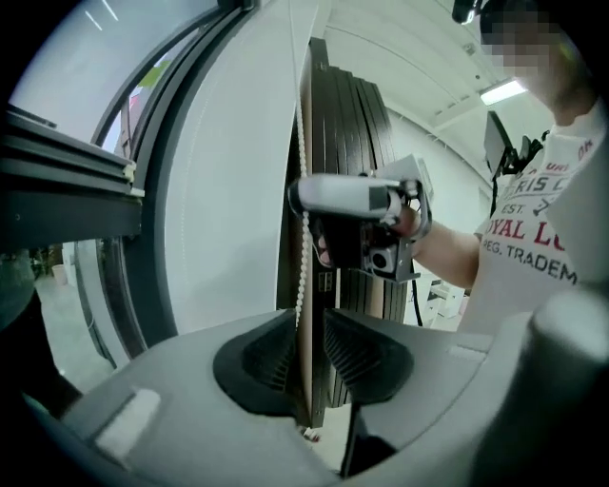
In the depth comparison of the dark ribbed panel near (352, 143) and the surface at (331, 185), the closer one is the surface at (331, 185).
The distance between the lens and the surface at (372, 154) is 46.2 cm.
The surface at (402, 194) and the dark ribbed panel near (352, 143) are 43.5 cm apart.
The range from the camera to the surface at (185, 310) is 24.9 cm.
